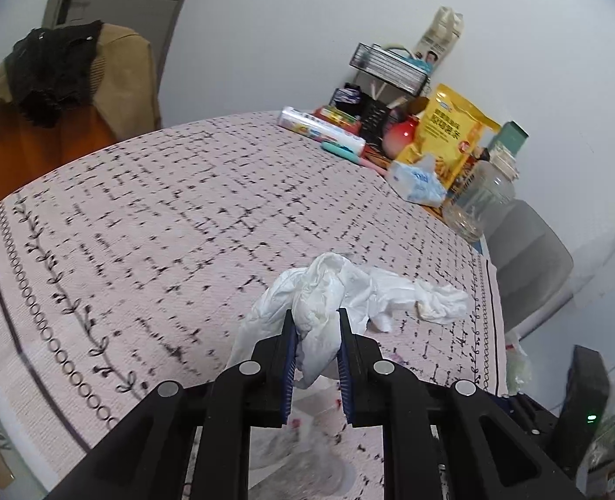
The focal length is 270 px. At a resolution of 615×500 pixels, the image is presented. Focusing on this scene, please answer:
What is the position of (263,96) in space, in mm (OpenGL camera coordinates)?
(-209, 714, -1097)

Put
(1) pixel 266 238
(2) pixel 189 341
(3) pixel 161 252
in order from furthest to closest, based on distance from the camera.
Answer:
(1) pixel 266 238 > (3) pixel 161 252 > (2) pixel 189 341

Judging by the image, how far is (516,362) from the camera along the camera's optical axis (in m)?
0.80

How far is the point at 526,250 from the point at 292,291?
95.9cm

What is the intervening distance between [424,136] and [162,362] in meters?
0.74

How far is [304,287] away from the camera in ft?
0.38

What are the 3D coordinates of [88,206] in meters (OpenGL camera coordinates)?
(-0.240, 0.047, -0.218)

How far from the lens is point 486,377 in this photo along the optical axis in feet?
0.91

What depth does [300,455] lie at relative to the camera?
12.6 cm

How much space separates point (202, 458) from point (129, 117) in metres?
0.60

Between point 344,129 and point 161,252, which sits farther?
point 344,129

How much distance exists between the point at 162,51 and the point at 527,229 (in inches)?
82.71

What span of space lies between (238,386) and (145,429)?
0.101ft

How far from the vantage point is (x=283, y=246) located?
30.0 centimetres

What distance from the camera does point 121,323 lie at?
16.7 centimetres

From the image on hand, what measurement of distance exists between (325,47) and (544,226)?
3.579 feet

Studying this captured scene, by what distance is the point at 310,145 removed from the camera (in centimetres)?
54.6

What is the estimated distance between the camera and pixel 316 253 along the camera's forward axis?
0.32 metres

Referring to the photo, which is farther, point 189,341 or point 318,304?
point 189,341

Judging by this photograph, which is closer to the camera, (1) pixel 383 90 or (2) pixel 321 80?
(1) pixel 383 90

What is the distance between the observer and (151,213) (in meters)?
0.25

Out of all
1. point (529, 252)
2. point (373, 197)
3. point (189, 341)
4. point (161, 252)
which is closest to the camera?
point (189, 341)

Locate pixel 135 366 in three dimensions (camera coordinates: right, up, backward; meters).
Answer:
(-0.124, -0.084, -0.152)
